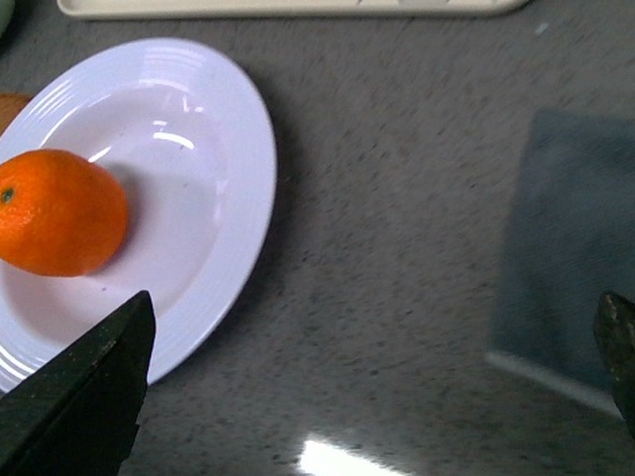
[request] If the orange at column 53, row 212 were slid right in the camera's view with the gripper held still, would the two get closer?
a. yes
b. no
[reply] a.
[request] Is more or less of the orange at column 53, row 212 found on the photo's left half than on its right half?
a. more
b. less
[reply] a.
